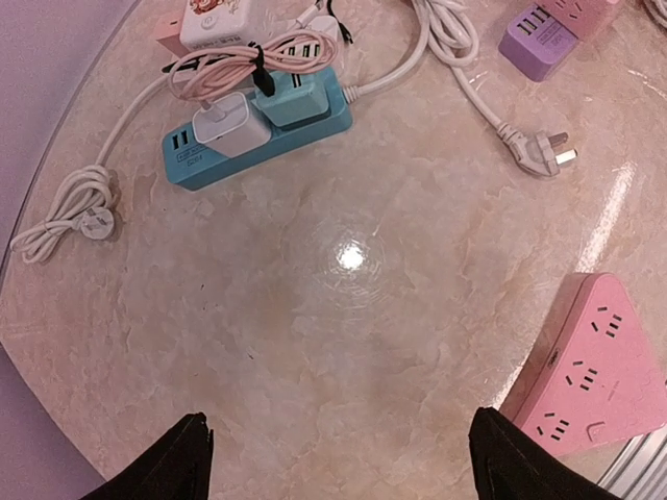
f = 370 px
> in the photo, does the plug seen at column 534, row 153 have to go down or up to get to the pink block seen at column 598, row 393?
down
> Should the pink block seen at column 598, row 393 go down or up in the frame in order to reach the teal power strip?
up
> If the gripper moves right, does it get farther from the pink block seen at column 598, row 393?
nope
> Moving the pink block seen at column 598, row 393 toward the teal power strip: is that a move to the left or to the right in this view?
left
> In the frame, is the plug to the right or to the left of the teal power strip?
right
